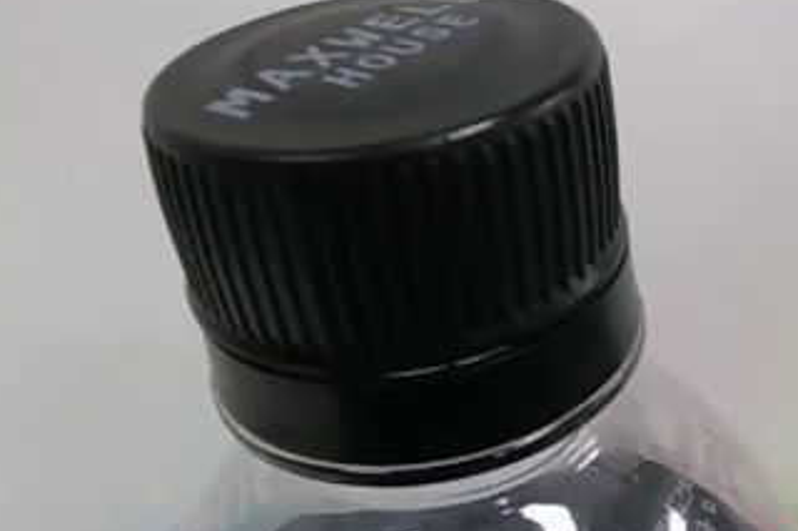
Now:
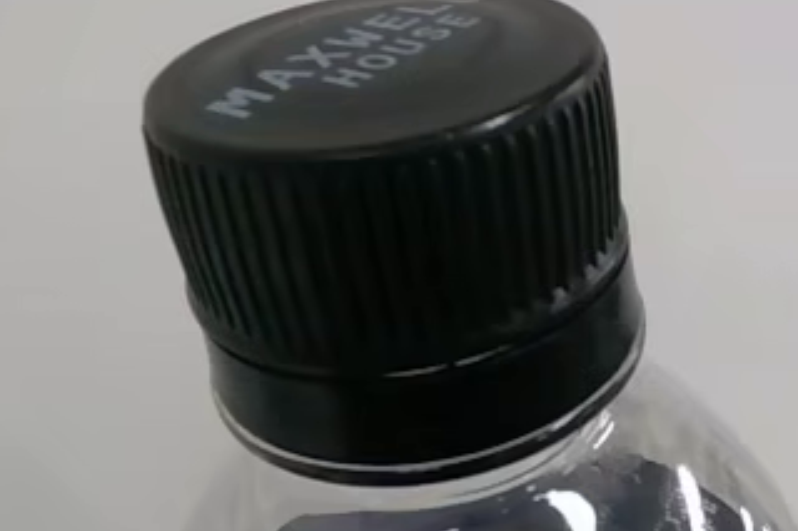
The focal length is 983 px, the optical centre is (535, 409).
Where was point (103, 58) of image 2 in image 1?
[658, 10]
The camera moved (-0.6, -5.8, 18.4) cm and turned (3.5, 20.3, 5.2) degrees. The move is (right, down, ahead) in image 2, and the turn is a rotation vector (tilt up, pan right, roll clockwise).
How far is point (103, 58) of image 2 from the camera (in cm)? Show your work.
Match in image 1: (658, 10)
Lens distortion: small
Corrected for the turn = (658, 10) rotated by (-3.5, -20.3, -5.2) degrees = (272, 76)
Shift in x = 272 - 103 = 169 px
Pixels from centre = 272 - 535 = -263 px
Depth = (focal length * move right - pixels from centre * move ahead) / shift = (983 * (-0.6) - (-263) * 18.4) / 169 = (-589.8 - (-4839.2)) / 169 = 4249.4 / 169 = 25.1 cm
